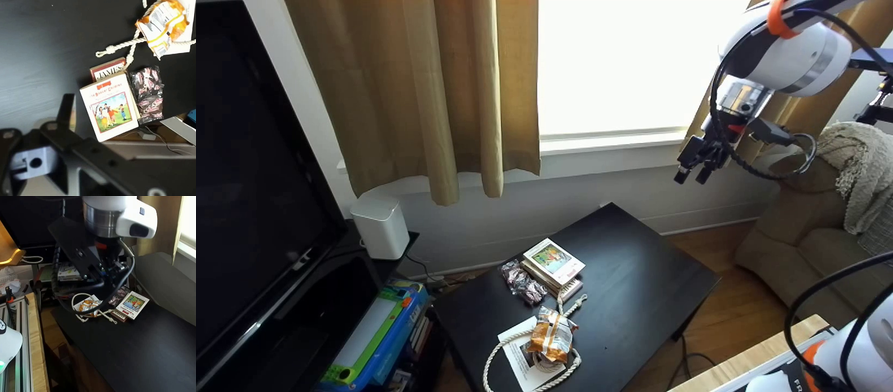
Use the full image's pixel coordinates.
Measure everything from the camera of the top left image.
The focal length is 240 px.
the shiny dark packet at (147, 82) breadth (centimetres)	9.4
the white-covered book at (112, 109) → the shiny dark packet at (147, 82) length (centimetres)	13.7
